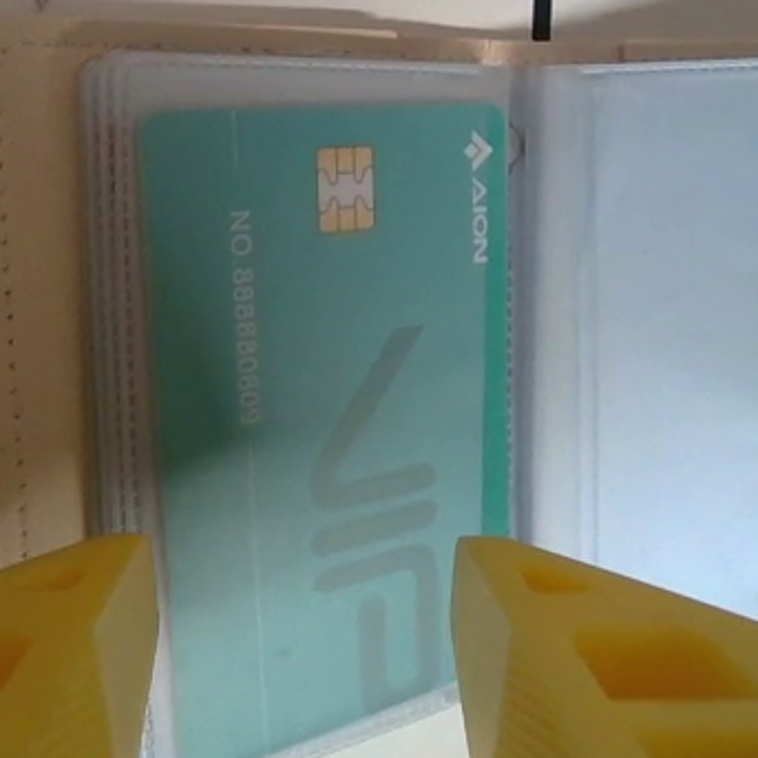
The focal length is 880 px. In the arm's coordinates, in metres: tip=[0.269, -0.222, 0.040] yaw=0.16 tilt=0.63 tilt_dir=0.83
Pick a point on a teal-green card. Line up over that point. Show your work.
Teal-green card: at (328, 241)
Where the gripper would land: (222, 511)
Gap right in the image ≈ 0.015 m
Gap up in the image ≈ 0.034 m
Image right, in the arm's axes = (cos(yaw), sin(yaw)) = (cos(0.16), sin(0.16)) = (0.987, 0.159)
Image up, in the arm's axes = (-sin(yaw), cos(yaw)) = (-0.159, 0.987)
Move = gap right * image right + gap up * image up = 0.015 * (0.987, 0.159) + 0.034 * (-0.159, 0.987) = (0.009, 0.036) m
Target = tip + move = (0.269, -0.222) + (0.009, 0.036) = (0.278, -0.186) m
Distance to move = sqrt(0.009^2 + 0.036^2) = 0.037 m
Lined up before moving (within 0.02 m)? 0.037 >= 0.02, so no
